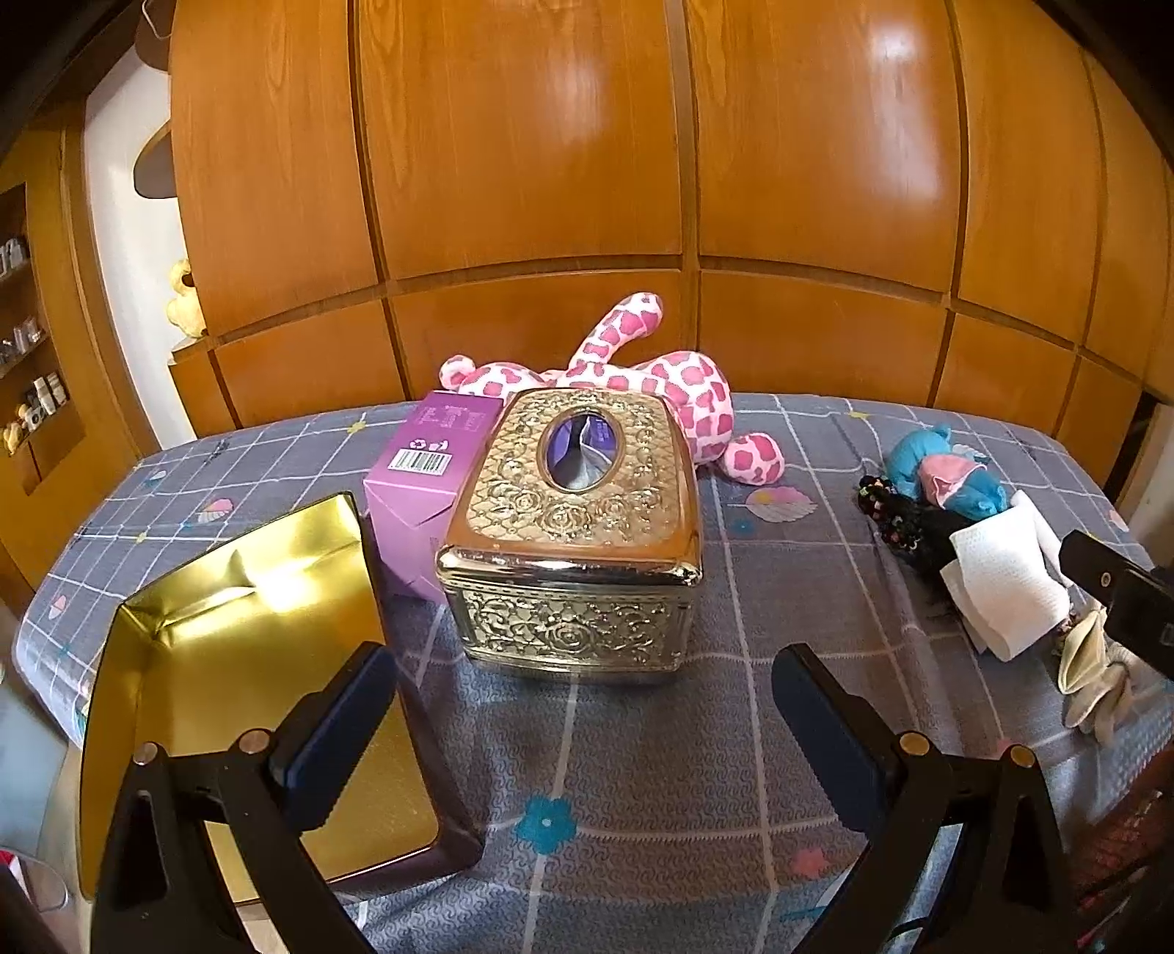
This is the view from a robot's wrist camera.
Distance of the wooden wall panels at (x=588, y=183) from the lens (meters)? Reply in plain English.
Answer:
The range from the camera to the wooden wall panels at (x=588, y=183) is 0.402 m.
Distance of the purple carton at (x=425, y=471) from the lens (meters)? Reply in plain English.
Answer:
The range from the camera to the purple carton at (x=425, y=471) is 0.246 m.
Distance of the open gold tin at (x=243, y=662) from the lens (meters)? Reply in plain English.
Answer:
The range from the camera to the open gold tin at (x=243, y=662) is 0.253 m.
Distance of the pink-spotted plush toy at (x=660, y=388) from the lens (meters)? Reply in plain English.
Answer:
The range from the camera to the pink-spotted plush toy at (x=660, y=388) is 0.304 m.
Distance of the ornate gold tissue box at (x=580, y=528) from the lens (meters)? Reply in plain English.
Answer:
The range from the camera to the ornate gold tissue box at (x=580, y=528) is 0.193 m.
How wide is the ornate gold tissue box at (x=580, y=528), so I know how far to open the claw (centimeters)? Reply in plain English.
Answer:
The width of the ornate gold tissue box at (x=580, y=528) is 11.1 cm.
